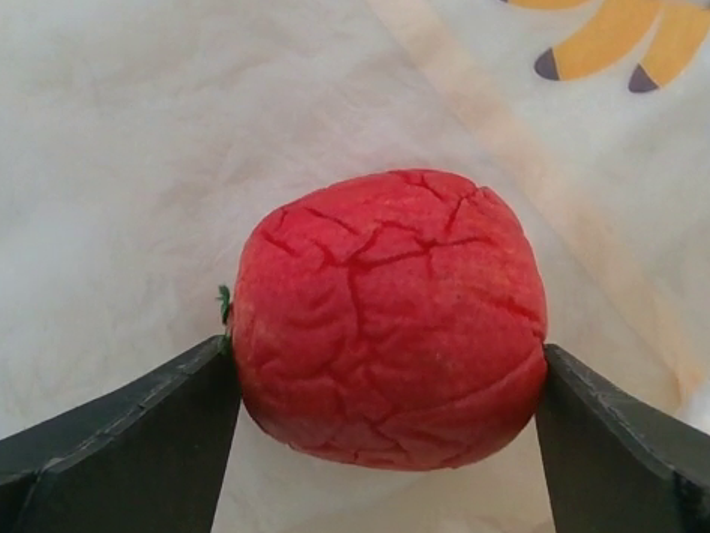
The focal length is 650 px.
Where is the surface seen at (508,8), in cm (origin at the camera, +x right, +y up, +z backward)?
(4.0, 6.7, -16.6)

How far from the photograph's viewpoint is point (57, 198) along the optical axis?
0.164 metres

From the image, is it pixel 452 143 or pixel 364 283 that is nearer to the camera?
pixel 364 283

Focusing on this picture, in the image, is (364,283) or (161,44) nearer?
(364,283)

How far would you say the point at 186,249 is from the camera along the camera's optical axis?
169mm

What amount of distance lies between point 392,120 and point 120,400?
3.84 inches

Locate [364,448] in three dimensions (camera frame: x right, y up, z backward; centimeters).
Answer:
(0.2, -3.4, -12.1)

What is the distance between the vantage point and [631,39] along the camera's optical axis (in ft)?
0.558

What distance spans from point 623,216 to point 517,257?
0.230ft

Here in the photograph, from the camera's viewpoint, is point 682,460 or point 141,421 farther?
point 141,421

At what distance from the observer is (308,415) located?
119mm

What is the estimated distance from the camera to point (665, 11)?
0.170m

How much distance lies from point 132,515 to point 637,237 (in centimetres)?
14.7

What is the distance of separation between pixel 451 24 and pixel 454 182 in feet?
0.186

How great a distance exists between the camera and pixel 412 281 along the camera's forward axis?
116 millimetres

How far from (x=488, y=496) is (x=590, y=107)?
0.114 meters

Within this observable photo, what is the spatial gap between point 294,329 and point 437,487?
0.091 m

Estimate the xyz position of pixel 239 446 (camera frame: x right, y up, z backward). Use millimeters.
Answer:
(-31, -49, -178)

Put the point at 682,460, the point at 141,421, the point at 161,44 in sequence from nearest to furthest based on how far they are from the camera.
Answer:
the point at 682,460 < the point at 141,421 < the point at 161,44

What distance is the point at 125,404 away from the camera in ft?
0.341

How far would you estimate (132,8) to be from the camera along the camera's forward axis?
0.521ft

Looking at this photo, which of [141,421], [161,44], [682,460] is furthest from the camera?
[161,44]

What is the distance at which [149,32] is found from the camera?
16.0 cm
